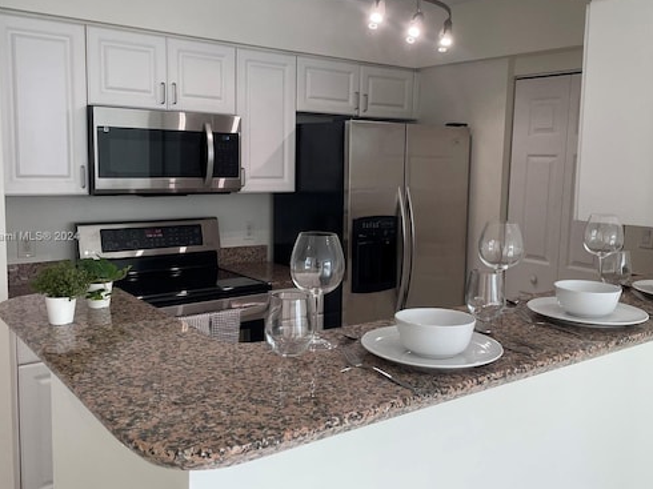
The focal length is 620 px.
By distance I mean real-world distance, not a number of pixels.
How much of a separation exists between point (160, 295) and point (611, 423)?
1.88m

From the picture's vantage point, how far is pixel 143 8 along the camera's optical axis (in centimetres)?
283

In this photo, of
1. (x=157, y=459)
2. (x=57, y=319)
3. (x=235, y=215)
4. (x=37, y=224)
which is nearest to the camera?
(x=157, y=459)

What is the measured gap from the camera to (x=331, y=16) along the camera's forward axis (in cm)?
346

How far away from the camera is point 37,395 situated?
2541mm

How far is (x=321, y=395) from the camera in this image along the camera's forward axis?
98 centimetres

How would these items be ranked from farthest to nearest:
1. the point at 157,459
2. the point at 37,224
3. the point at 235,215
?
the point at 235,215 > the point at 37,224 > the point at 157,459

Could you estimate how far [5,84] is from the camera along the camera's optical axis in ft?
8.44

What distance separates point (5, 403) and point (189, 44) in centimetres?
177

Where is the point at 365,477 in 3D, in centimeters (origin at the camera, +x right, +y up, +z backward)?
(7, -42, -114)

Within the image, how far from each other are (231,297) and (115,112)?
0.99 meters

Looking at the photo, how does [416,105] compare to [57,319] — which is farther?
[416,105]

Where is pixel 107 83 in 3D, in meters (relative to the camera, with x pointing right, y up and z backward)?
(-0.98, 0.72, -2.79)

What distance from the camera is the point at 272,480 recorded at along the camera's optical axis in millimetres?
1027

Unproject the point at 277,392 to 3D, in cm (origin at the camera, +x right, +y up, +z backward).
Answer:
(-8, -23, -99)

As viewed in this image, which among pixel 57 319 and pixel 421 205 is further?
pixel 421 205

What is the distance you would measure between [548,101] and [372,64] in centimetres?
104

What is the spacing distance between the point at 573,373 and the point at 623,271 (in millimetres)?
488

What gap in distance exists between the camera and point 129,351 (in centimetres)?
124

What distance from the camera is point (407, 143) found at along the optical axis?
334 centimetres

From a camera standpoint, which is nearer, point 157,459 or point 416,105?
point 157,459

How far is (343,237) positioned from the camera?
318 cm

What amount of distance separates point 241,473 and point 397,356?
33 centimetres
